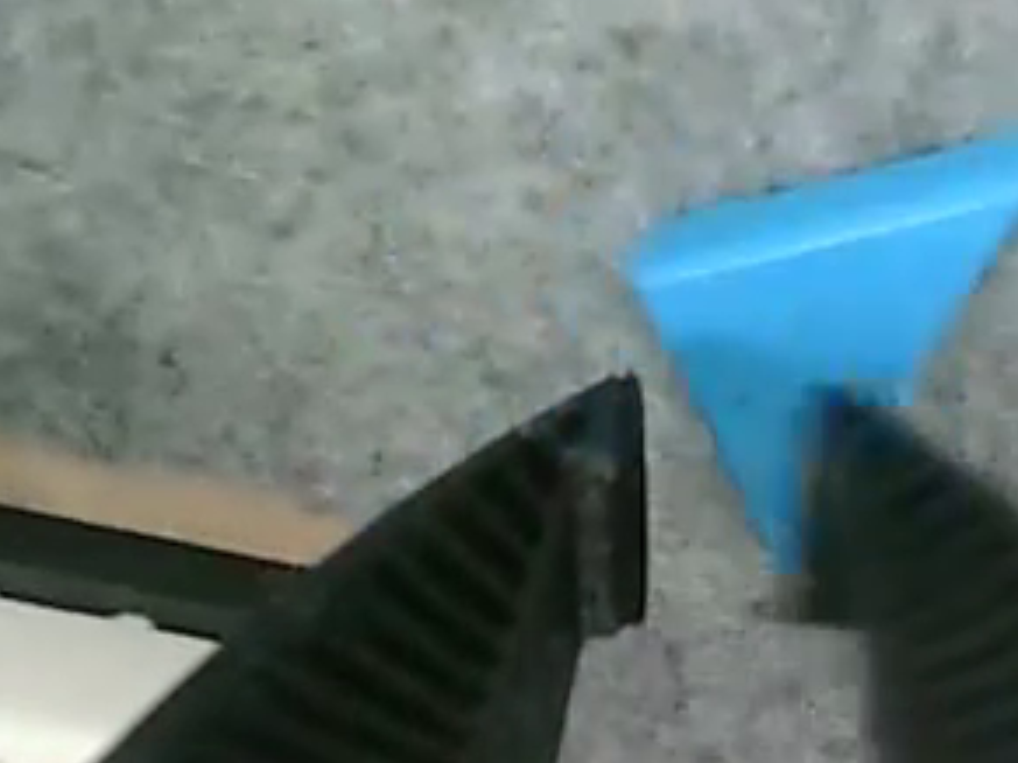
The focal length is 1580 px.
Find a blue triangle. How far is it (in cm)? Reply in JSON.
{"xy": [837, 281], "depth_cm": 12.8}
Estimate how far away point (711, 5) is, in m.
0.124
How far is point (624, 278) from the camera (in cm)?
13.7
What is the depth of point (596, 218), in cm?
13.4
